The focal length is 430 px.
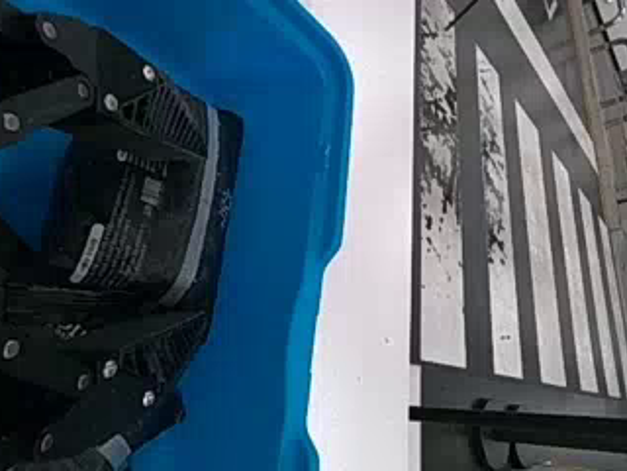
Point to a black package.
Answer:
[134,210]

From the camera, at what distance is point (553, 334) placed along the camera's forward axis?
9.575 ft

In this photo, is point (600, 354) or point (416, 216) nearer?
point (416, 216)

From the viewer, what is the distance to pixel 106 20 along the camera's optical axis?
216 millimetres

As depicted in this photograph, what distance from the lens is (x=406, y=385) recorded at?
345mm

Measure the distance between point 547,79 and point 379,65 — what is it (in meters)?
4.992

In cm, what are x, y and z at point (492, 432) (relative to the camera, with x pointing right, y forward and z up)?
(85.1, 195.0, -93.5)

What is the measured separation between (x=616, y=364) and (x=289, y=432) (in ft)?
17.234

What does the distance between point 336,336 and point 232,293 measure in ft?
0.363

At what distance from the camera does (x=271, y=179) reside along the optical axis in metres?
0.225

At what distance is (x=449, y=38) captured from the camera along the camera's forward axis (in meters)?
2.601

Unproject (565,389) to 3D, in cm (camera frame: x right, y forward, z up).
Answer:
(180.5, 290.5, -110.5)

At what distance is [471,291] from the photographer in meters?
2.131

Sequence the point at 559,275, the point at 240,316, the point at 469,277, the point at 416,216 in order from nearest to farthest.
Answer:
the point at 240,316 → the point at 416,216 → the point at 469,277 → the point at 559,275

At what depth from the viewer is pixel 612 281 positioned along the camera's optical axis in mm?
4837

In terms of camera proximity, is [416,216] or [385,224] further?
[416,216]

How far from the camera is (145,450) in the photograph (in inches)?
7.74

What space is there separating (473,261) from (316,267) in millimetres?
2186
